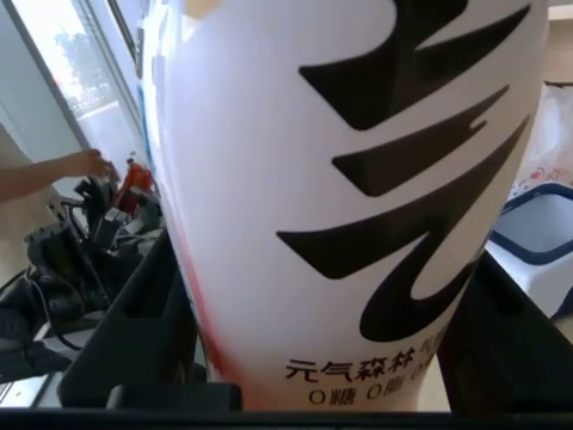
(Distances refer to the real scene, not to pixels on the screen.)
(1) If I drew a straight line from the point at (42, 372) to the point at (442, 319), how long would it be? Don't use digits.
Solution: Six hundred thirty-two millimetres.
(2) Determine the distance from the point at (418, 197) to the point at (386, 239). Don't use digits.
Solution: Eight millimetres.
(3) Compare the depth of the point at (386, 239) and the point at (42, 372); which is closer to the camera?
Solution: The point at (386, 239).
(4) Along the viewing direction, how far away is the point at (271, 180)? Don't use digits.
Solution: Fifty-five millimetres.
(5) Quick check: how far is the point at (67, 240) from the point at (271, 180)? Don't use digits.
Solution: Five hundred twenty millimetres.
